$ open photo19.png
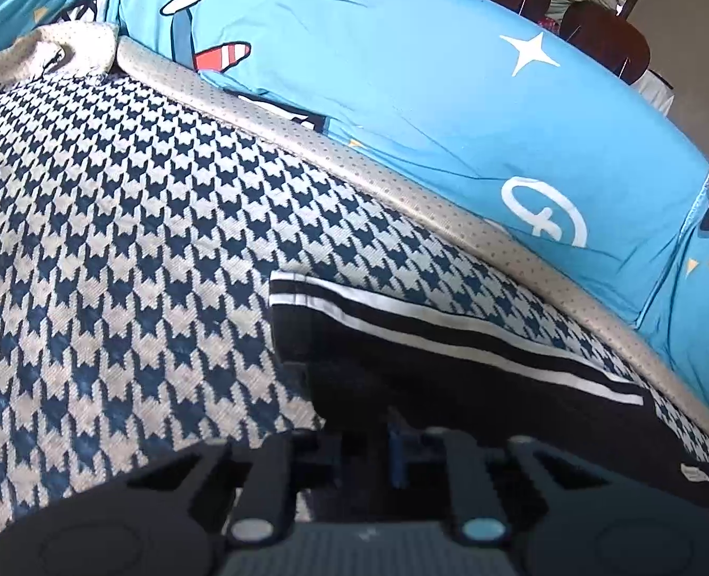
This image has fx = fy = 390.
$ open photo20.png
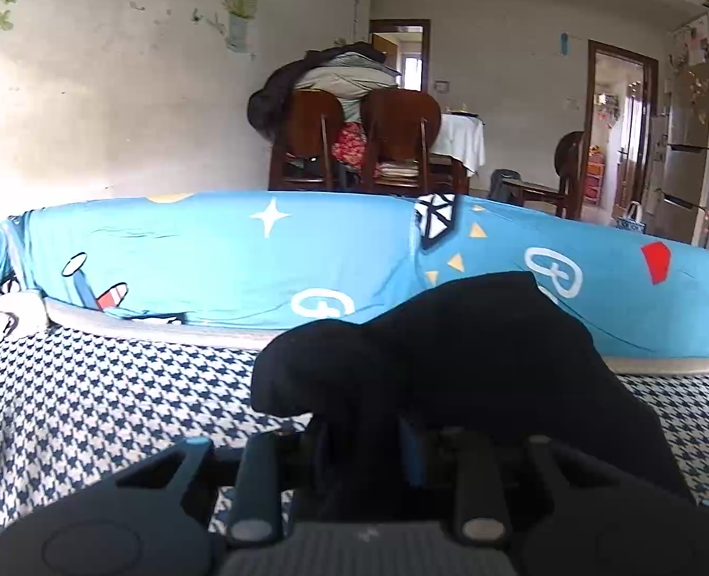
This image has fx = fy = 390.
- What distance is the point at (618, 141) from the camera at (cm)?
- roughly 315.4 cm
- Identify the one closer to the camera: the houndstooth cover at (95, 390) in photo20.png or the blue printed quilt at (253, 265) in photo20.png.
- the houndstooth cover
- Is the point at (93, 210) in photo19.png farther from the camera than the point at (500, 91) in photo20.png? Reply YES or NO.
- NO
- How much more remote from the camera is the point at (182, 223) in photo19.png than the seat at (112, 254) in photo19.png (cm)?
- roughly 2.8 cm
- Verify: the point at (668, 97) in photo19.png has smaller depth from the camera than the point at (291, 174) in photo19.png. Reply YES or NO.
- NO
